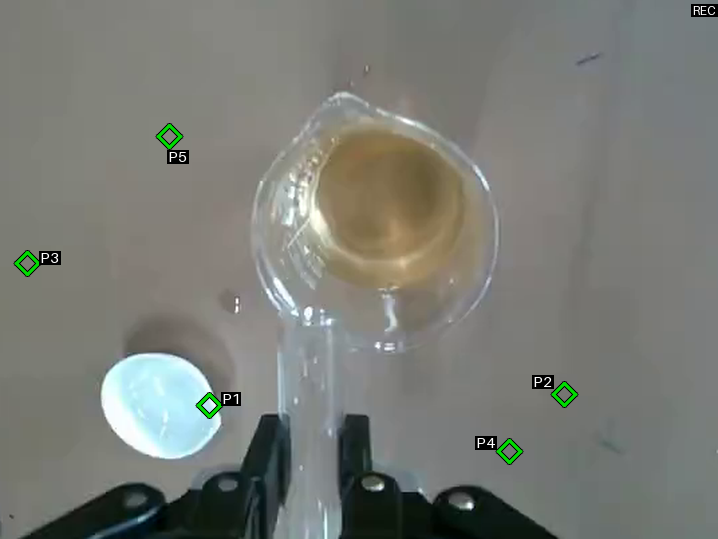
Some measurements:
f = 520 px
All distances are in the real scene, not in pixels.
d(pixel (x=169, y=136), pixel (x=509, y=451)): 0.253 m.
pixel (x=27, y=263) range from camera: 0.284 m.
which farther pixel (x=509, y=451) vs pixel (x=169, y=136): Pixel (x=509, y=451).
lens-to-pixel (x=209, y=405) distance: 0.280 m.
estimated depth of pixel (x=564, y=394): 0.286 m.
